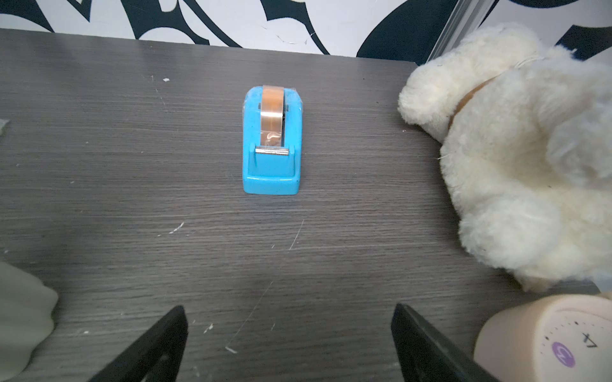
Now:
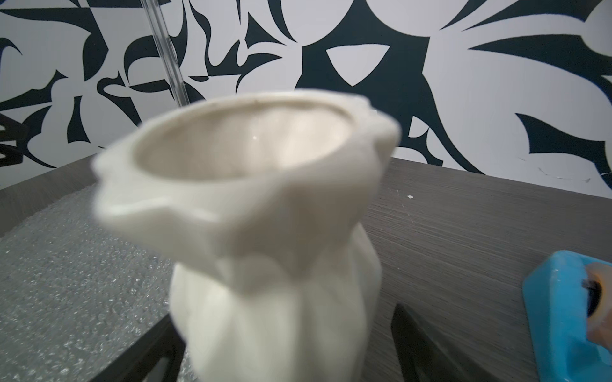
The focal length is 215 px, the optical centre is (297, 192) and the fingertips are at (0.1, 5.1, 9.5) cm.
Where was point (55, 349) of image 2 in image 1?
out of view
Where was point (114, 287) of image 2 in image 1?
out of view
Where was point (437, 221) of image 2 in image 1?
[190, 97]
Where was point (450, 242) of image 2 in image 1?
[199, 112]
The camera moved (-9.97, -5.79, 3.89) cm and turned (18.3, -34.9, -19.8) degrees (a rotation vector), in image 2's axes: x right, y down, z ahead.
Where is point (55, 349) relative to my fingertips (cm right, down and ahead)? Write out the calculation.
Match in image 1: out of view, so can't triangulate
Estimated depth ≈ 18.5 cm
Right of the camera ≈ -20.9 cm
Down from the camera ≈ 12.7 cm
From the fingertips = (right, down, depth) - fingertips = (-20.9, 12.7, 18.5) - (0.1, 5.1, 9.5) = (-21.0, 7.6, 9.0) cm
Would closing now pinch that exact spot? no
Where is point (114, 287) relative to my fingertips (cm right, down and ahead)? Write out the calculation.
Match in image 1: out of view, so can't triangulate
Estimated depth ≈ 22.9 cm
Right of the camera ≈ -19.5 cm
Down from the camera ≈ 9.6 cm
From the fingertips = (right, down, depth) - fingertips = (-19.5, 9.6, 22.9) - (0.1, 5.1, 9.5) = (-19.6, 4.5, 13.4) cm
Would closing now pinch that exact spot? no
